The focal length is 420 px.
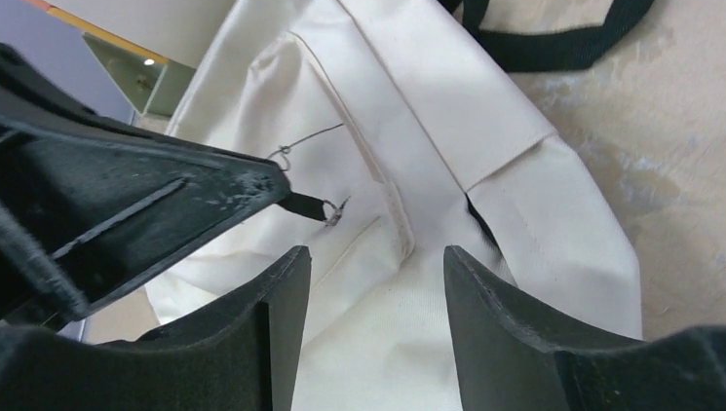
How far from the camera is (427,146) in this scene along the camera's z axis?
0.219 m

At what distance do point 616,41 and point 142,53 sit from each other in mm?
327

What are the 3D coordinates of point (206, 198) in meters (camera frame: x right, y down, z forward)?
(-0.057, -0.003, 0.158)

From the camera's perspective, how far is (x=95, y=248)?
6.18 inches

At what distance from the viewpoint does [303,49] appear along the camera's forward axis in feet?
0.903

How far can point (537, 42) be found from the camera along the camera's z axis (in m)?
0.256

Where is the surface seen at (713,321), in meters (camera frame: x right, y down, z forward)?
(0.163, 0.054, 0.186)

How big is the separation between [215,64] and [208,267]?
0.450 feet

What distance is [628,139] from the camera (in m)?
0.219

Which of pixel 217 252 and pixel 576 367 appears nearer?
pixel 576 367

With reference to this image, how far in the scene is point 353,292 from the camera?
207 millimetres

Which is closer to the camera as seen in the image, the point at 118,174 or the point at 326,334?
the point at 118,174

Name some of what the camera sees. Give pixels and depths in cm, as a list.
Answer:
- black strap (564, 48): 24.4 cm
- bag (428, 116): 22.7 cm

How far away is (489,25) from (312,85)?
12.6cm

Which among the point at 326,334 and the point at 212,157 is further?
the point at 326,334

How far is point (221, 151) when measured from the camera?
163 mm

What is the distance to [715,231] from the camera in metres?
0.191

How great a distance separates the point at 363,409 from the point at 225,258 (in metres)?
0.122
